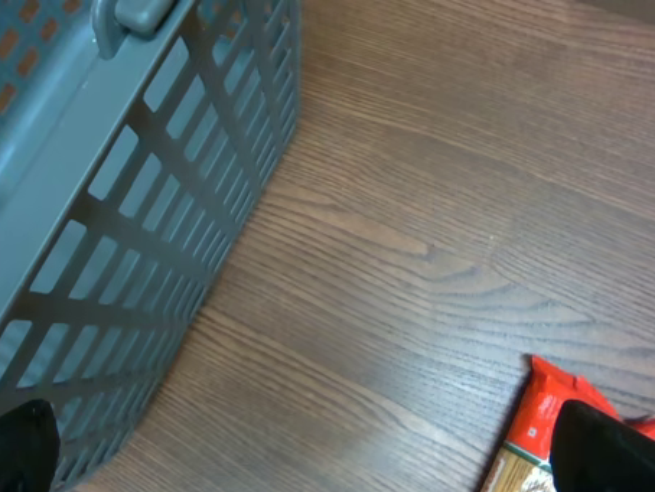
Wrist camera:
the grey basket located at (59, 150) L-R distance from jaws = left by 7 cm
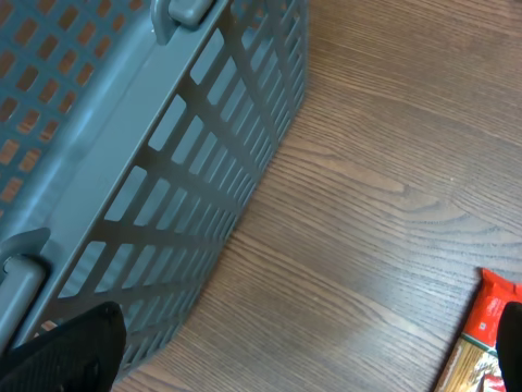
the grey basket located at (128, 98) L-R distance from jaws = left by 6 cm
